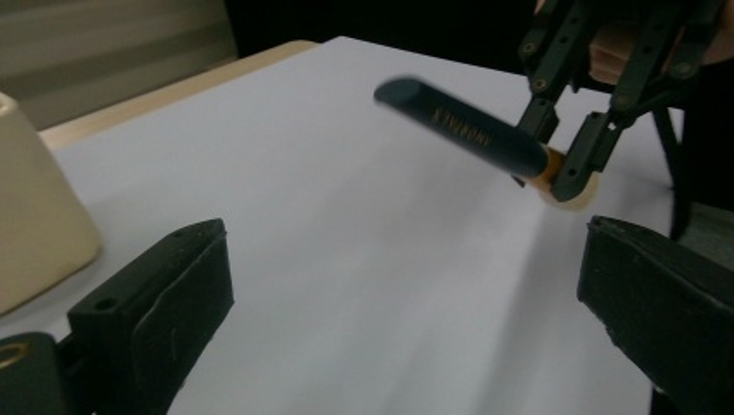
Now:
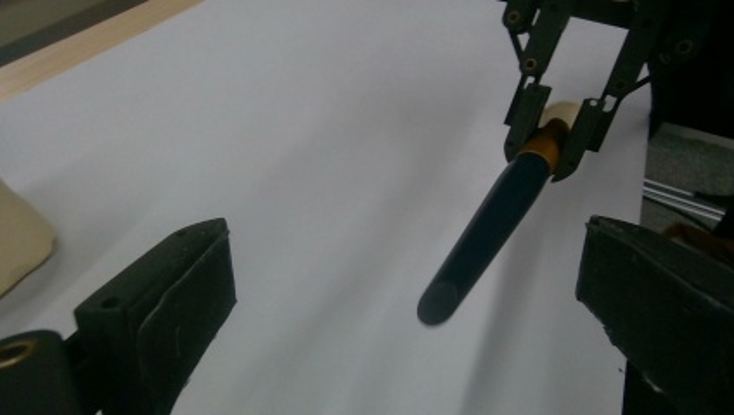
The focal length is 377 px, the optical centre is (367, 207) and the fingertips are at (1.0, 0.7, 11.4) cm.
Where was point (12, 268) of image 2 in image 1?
[59, 265]
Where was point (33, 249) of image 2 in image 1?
[80, 251]
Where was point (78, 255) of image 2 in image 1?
[117, 262]
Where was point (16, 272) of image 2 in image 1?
[62, 269]
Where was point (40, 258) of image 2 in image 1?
[85, 260]
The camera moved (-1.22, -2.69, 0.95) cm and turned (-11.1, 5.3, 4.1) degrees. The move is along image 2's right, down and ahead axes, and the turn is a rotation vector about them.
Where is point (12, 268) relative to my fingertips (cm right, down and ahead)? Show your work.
Same point in image 1: (59, 265)
Lens distortion: small
Corrected for the turn = (59, 265) rotated by (11.1, -5.3, -4.1) degrees = (5, 218)
Parallax in y = 218 − 268 = -50 px
Pixels from centre = 218 − 207 = 11 px
Depth = (focal length × move down − pixels from centre × move ahead) ÷ parallax = (377 × (-2.69) − 11 × 0.95) ÷ (-50) = (-1014.13 − 10.45) ÷ (-50) = -1024.58 ÷ (-50) = 20.5 cm
Right of the camera ≈ -19.5 cm
Down from the camera ≈ 3.4 cm
Offset = (right, down, depth) − fingertips = (-19.5, 3.4, 20.5) − (1.0, 0.7, 11.4) = (-20.5, 2.7, 9.1) cm
Is that point where the fingertips would close? no
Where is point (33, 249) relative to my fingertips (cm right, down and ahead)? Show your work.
Same point in image 1: (80, 251)
Lens distortion: small
Corrected for the turn = (80, 251) rotated by (11.1, -5.3, -4.1) degrees = (25, 201)
Parallax in y = 201 − 249 = -48 px
Pixels from centre = 201 − 207 = -6 px
Depth = (focal length × move down − pixels from centre × move ahead) ÷ parallax = (377 × (-2.69) − (-6) × 0.95) ÷ (-48) = (-1014.13 − (-5.7)) ÷ (-48) = -1008.43 ÷ (-48) = 21.0 cm
Right of the camera ≈ -18.8 cm
Down from the camera ≈ 2.4 cm
Offset = (right, down, depth) − fingertips = (-18.8, 2.4, 21.0) − (1.0, 0.7, 11.4) = (-19.8, 1.7, 9.6) cm
Is that point where the fingertips would close? no
